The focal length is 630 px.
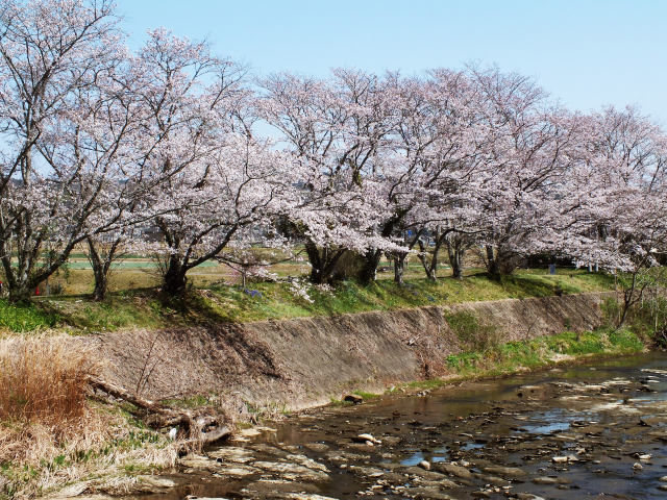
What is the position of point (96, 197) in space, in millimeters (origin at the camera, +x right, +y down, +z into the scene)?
(-6134, -1362, 16297)

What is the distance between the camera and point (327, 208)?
2267 centimetres

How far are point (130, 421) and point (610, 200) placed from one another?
111ft

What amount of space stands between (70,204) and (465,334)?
1717 cm

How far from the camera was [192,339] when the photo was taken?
728 inches

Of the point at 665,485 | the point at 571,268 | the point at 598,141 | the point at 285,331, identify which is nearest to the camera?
the point at 665,485

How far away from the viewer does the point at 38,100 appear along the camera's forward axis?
608 inches

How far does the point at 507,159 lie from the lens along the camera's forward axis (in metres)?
32.1

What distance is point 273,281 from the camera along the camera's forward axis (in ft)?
80.6

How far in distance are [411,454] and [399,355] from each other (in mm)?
10354

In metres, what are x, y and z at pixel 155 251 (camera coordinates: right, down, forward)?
(-5.45, 0.05, 19.33)

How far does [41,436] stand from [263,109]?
667 inches

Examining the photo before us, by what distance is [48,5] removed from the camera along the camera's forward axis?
15461mm

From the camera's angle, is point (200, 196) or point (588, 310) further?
point (588, 310)

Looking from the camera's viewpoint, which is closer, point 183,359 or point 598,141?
point 183,359

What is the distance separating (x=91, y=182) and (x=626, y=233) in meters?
36.3

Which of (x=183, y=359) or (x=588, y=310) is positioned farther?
(x=588, y=310)

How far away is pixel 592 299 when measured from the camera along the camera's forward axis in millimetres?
38031

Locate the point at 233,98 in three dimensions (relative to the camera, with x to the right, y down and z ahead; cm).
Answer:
(-341, -520, 2161)

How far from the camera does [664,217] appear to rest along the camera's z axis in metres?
41.2

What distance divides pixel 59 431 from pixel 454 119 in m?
22.5

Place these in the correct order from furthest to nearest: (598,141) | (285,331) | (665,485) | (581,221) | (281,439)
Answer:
(598,141)
(581,221)
(285,331)
(281,439)
(665,485)

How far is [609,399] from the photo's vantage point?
20.0 meters
